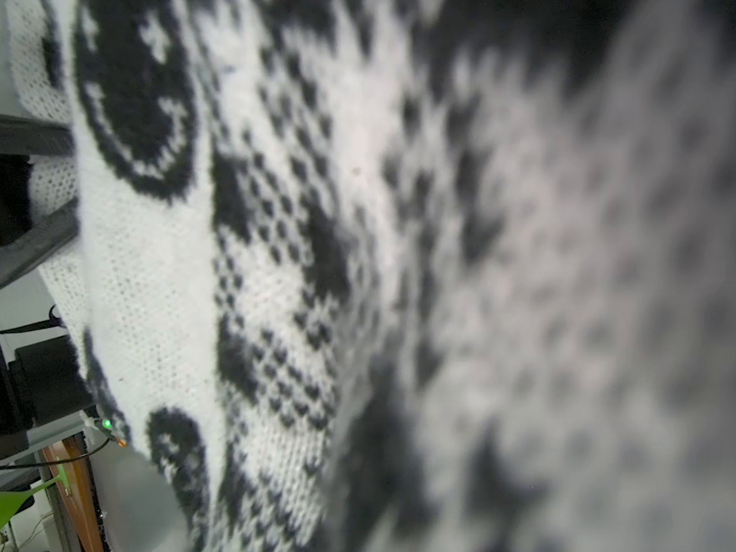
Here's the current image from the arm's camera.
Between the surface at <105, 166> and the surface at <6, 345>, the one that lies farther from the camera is the surface at <6, 345>.
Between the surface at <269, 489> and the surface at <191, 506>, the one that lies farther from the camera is the surface at <191, 506>.
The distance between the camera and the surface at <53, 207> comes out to 15.3 cm.
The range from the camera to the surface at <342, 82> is 5.7 cm.
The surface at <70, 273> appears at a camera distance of 17.2 cm.
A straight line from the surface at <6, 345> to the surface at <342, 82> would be 43.6 cm long.
